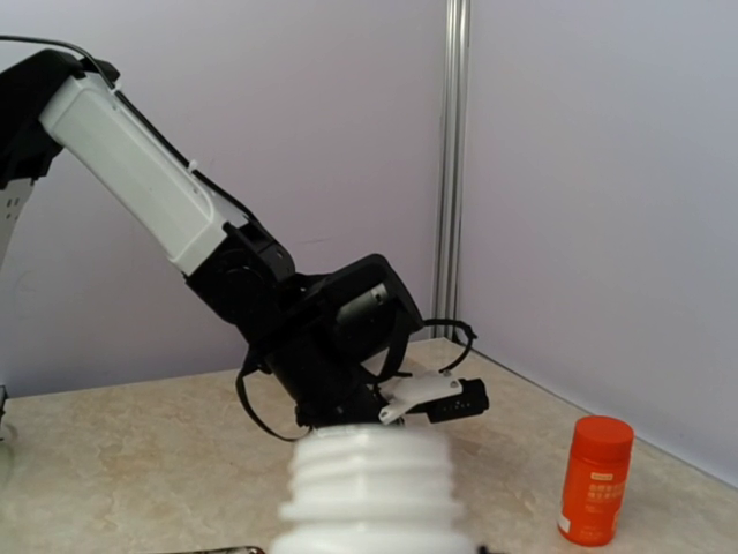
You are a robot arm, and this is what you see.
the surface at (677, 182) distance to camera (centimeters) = 63.0
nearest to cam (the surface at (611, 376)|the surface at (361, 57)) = surface at (611, 376)
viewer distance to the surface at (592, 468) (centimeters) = 45.9
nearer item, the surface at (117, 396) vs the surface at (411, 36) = surface at (117, 396)
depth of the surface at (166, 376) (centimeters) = 87.8
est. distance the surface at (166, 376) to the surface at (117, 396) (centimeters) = 12.9
